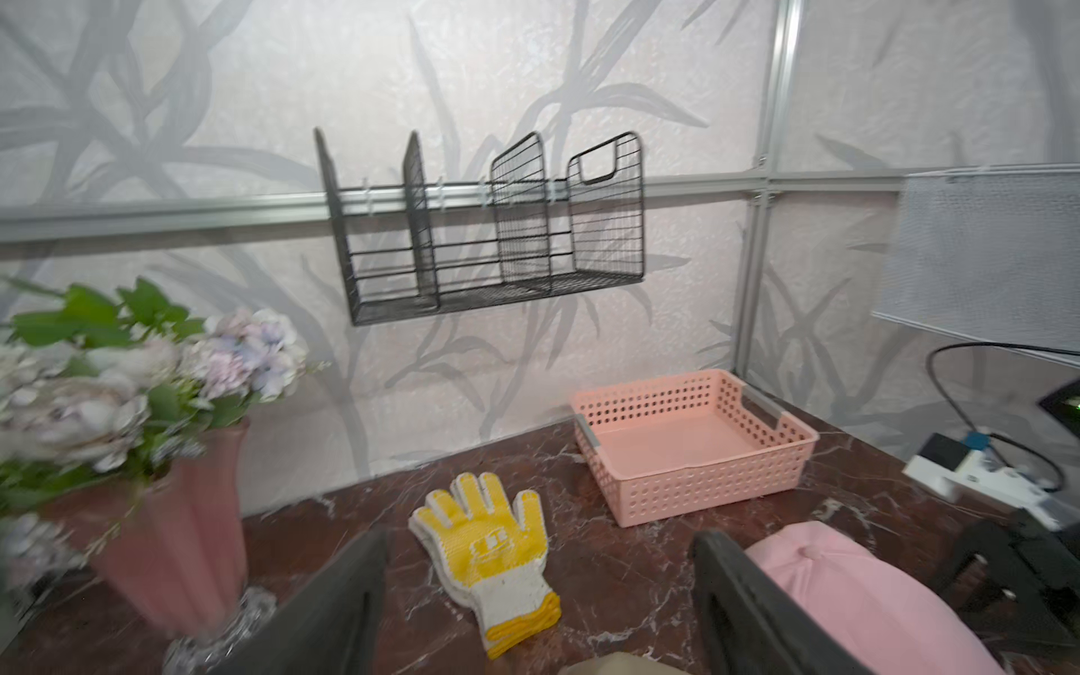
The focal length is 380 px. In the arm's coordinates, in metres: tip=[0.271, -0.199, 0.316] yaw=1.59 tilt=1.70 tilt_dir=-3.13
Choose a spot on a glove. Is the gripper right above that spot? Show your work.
Glove: pixel (485, 542)
Going straight down, the gripper lands: below the image
Error right in the image: about -0.072 m
Error up in the image: about 0.283 m
Image right, in the arm's axes = (cos(yaw), sin(yaw)) = (cos(1.59), sin(1.59)) = (-0.019, 1.000)
Image up, in the arm's axes = (-sin(yaw), cos(yaw)) = (-1.000, -0.019)
Move = error right * image right + error up * image up = -0.072 * (-0.019, 1.000) + 0.283 * (-1.000, -0.019) = (-0.282, -0.077) m
Target = tip + move = (0.271, -0.199) + (-0.282, -0.077) = (-0.011, -0.276) m
Length of the move = sqrt((-0.282)^2 + (-0.077)^2) = 0.292 m
Lined up (within 0.02 m)? 0.292 >= 0.02, so no
